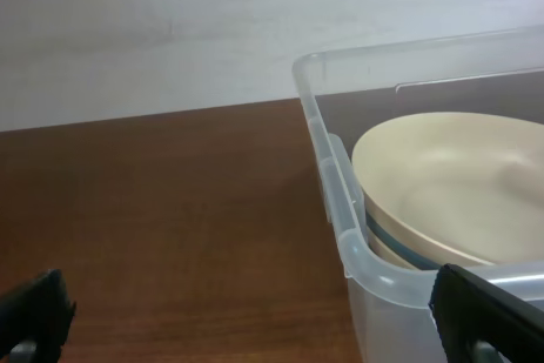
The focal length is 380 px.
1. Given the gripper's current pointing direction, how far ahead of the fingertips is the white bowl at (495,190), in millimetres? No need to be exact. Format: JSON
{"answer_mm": 207}
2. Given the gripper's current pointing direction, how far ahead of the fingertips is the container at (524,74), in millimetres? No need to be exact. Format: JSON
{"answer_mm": 290}
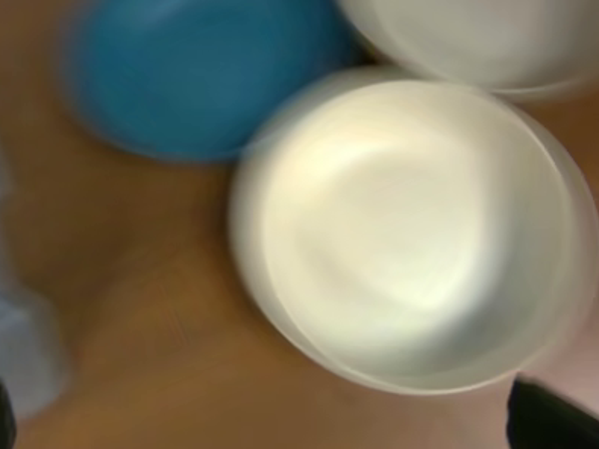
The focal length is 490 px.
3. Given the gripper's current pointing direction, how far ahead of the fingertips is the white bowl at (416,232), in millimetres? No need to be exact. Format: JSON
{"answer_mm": 245}
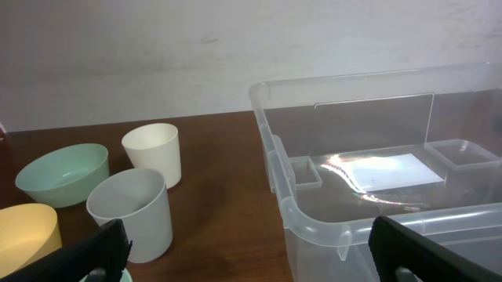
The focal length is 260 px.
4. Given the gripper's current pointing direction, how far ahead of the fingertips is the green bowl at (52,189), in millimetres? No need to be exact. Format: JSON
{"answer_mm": 195}
